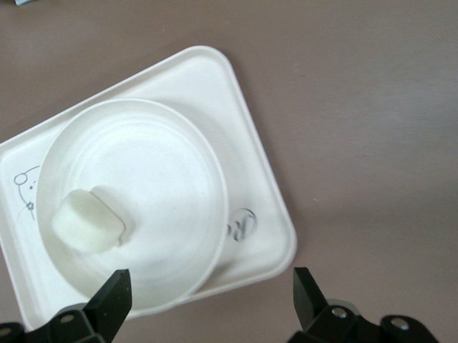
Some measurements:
the plate located at (132, 151) alignment move from the tool axis = 3.4in to the left, 2.6in up
end effector approach distance the plate located at (132, 151) = 4.7in
